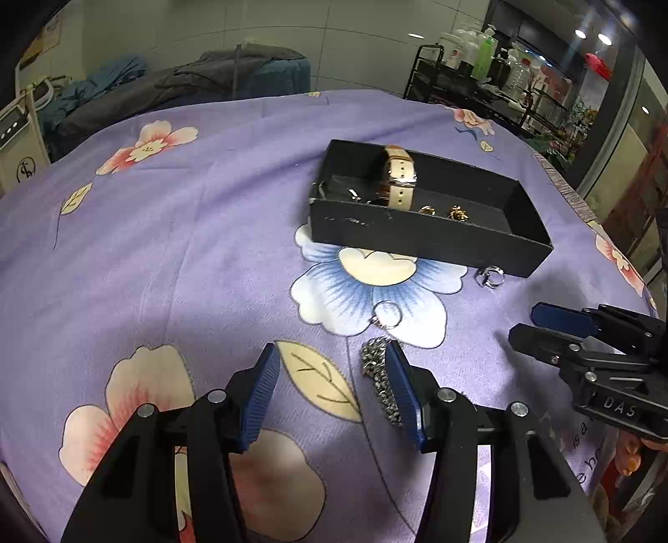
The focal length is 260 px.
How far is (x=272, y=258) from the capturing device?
181 millimetres

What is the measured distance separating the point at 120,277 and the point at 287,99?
15.12 inches

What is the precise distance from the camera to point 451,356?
143 mm

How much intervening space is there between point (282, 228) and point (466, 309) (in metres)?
0.153

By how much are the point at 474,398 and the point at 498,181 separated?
0.206 metres

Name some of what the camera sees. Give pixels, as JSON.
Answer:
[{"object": "chain", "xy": [377, 375]}]

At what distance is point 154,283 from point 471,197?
300 mm

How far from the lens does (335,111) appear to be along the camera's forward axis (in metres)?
0.322

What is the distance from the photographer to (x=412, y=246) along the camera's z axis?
181 mm

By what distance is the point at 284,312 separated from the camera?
0.157 meters

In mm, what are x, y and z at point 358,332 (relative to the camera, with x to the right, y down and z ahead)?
(15, 31, 152)

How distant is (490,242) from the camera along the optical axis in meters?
0.162

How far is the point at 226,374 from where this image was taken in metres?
0.129

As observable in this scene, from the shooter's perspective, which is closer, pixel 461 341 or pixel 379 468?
pixel 379 468

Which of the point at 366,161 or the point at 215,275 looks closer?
the point at 215,275

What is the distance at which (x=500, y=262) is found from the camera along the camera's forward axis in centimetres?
17.5

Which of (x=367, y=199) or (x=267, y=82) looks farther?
(x=267, y=82)

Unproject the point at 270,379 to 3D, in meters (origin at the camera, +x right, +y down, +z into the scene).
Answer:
(-0.028, 0.043, 0.104)
